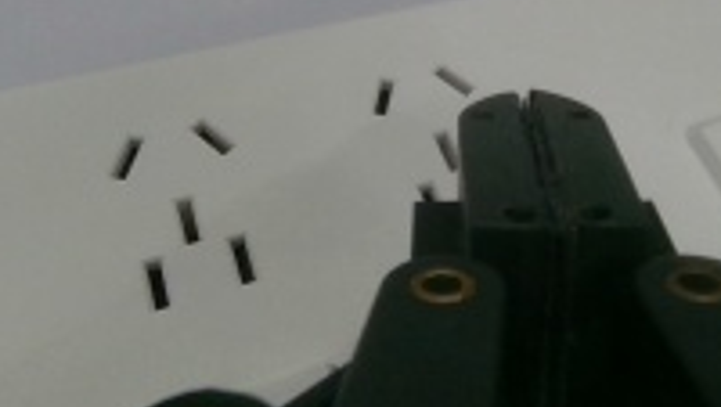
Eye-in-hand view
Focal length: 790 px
Give me the range from the camera to the spot at (506, 34).
The distance from the camera to the spot at (506, 34) is 14.9 cm.

I want to know how far the spot at (506, 34) is from the spot at (639, 66).
The spot at (506, 34) and the spot at (639, 66) sit about 2.7 cm from each other.

What depth does the camera see the spot at (675, 333) at?
The distance from the camera to the spot at (675, 333) is 6.5 cm.

Need to know the nearer one: the spot at (639, 66) or the spot at (564, 297).
Looking at the spot at (639, 66) and the spot at (564, 297), what sits nearer the lens is the spot at (564, 297).

Distance from the spot at (639, 225) to the spot at (373, 135)?
distance from the spot at (373, 135) to the spot at (639, 225) is roughly 6.6 cm

Is the spot at (221, 5) at a shallower depth than the spot at (639, 225)? (Y/N)
N

distance camera the spot at (373, 135)
From the viewpoint of this photo, the spot at (373, 135) is 13.6 cm away.

